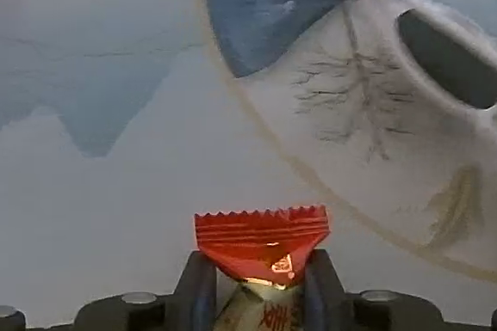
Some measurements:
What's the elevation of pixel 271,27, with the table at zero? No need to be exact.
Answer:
0 cm.
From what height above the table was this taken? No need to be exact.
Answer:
17 cm.
